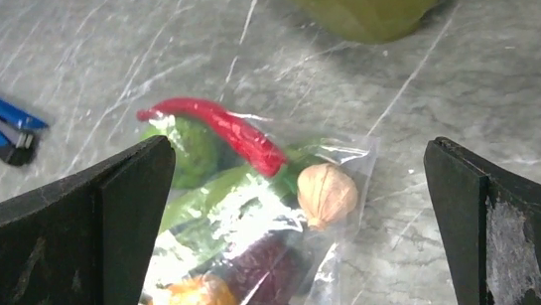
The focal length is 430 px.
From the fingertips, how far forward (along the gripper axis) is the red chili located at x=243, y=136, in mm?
115 millimetres.
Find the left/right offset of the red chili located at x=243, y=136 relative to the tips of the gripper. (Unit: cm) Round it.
Left: 5 centimetres.
